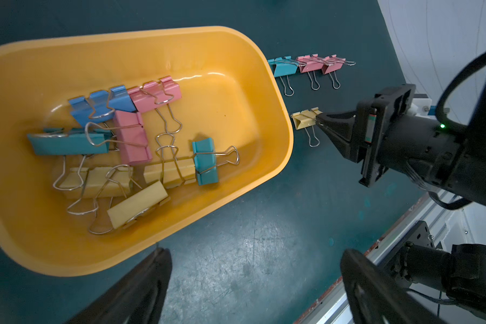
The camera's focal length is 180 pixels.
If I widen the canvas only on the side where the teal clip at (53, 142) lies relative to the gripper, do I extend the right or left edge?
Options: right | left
left
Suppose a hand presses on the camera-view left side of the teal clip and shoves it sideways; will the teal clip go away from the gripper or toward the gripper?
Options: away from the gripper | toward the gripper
toward the gripper
